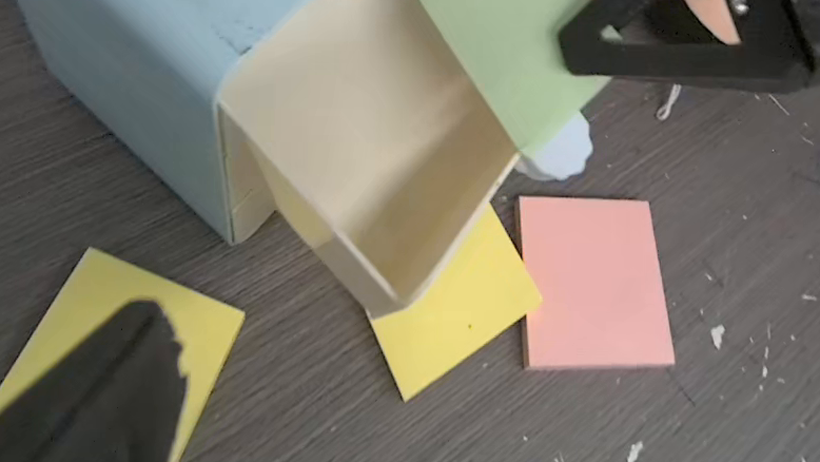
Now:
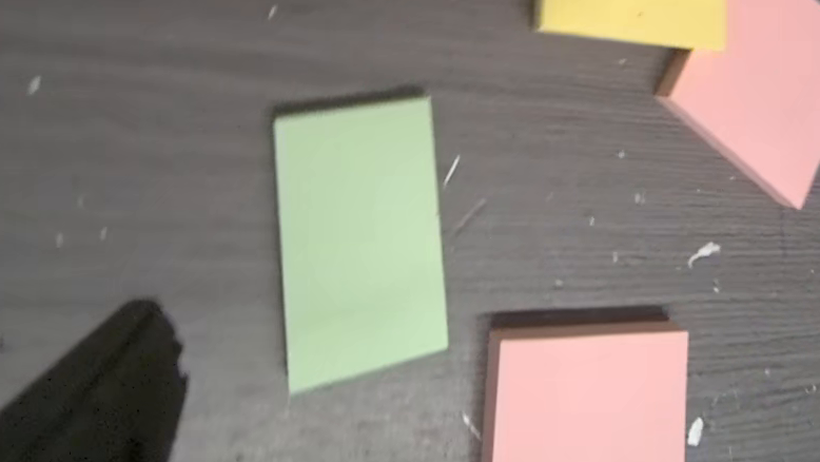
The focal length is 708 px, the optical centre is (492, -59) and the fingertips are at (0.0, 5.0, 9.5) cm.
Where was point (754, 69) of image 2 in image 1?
[578, 289]
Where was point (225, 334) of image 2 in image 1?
out of view
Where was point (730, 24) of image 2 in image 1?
[538, 276]
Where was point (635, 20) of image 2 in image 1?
[470, 333]
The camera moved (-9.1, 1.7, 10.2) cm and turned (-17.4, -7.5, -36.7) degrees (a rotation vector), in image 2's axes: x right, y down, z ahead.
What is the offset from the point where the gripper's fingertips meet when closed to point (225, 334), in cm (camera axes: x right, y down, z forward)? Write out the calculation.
In image 1: out of view, so can't triangulate
Depth ≈ 21.6 cm
Right of the camera ≈ -8.2 cm
Down from the camera ≈ 11.3 cm
From the fingertips = (right, down, depth) - fingertips = (-8.2, 11.3, 21.6) - (0.0, 5.0, 9.5) = (-8.2, 6.3, 12.1) cm
Would closing now pinch that exact spot? no
